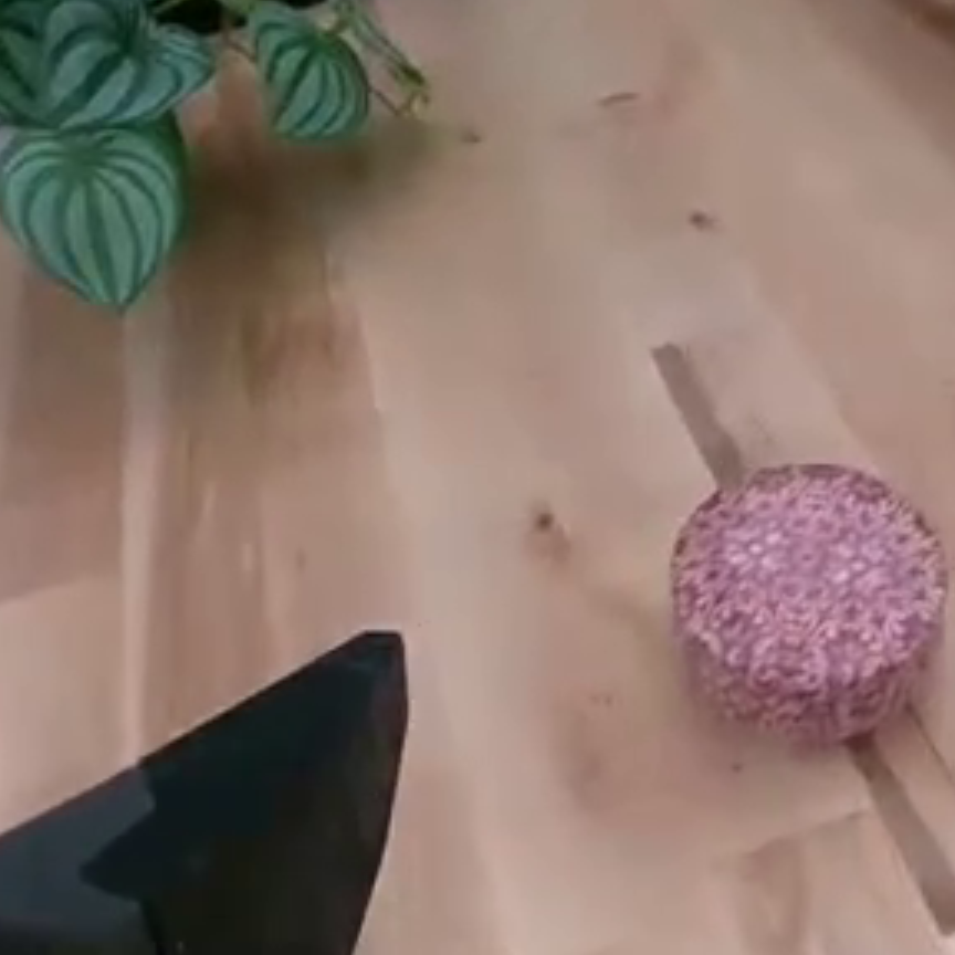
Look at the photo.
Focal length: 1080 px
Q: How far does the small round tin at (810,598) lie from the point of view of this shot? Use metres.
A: 0.236
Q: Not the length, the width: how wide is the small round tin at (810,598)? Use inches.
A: 2.3
